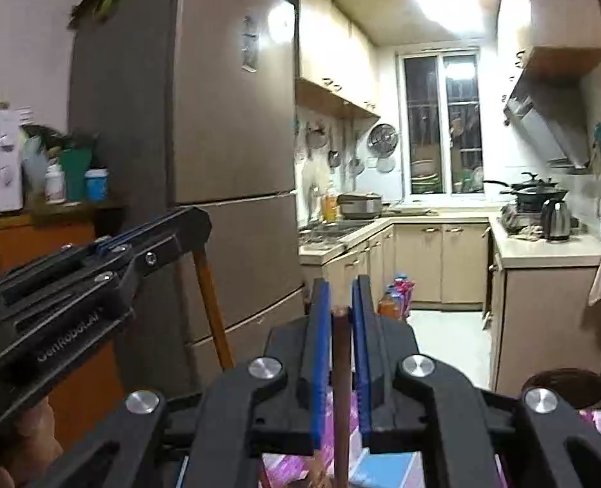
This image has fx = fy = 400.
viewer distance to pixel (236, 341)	110.6 centimeters
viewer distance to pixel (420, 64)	326.8 centimeters
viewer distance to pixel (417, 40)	311.2 centimeters
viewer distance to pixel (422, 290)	311.4 centimeters
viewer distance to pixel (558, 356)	144.5 centimeters
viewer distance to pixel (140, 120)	94.9 centimeters
